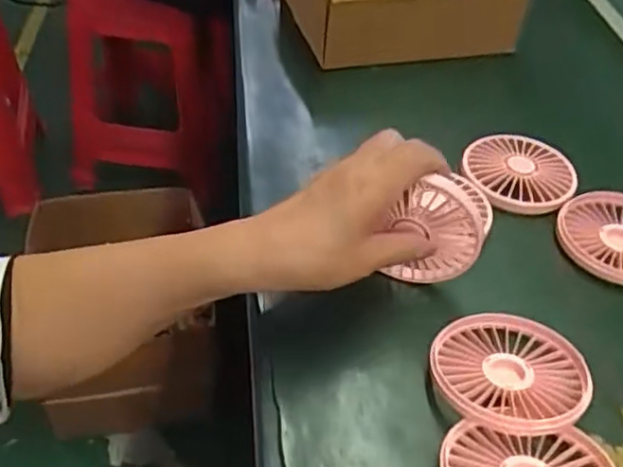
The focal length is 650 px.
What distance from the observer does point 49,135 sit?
1.377 m

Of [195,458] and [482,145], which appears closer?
[482,145]

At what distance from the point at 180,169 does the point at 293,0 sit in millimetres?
646

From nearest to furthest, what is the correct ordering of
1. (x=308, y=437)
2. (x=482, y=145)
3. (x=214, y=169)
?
(x=308, y=437) < (x=482, y=145) < (x=214, y=169)

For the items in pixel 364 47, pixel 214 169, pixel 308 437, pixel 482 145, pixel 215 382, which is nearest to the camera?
pixel 308 437

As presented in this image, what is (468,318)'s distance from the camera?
0.415 m

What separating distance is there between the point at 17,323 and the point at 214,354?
63.8 cm

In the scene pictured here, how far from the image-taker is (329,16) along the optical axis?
2.247 ft

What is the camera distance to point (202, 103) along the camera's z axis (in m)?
1.329

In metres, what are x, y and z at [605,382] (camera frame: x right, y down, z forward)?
(0.180, 0.091, 0.403)

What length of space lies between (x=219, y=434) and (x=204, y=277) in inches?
29.66

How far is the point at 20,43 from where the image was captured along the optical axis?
4.175ft

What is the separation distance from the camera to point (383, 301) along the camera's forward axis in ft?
1.449

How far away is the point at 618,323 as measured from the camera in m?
0.444

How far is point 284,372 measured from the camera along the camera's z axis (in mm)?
398

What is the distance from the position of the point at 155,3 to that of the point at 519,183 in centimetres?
84.9

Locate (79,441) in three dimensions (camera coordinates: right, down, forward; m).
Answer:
(-0.385, 0.345, 1.050)

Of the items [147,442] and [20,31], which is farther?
[20,31]

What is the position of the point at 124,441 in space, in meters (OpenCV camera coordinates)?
(-0.311, 0.346, 1.056)

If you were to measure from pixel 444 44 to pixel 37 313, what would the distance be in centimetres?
57.5

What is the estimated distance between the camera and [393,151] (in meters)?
0.370

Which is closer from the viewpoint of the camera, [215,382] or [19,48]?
[215,382]

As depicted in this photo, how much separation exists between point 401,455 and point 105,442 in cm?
83.4
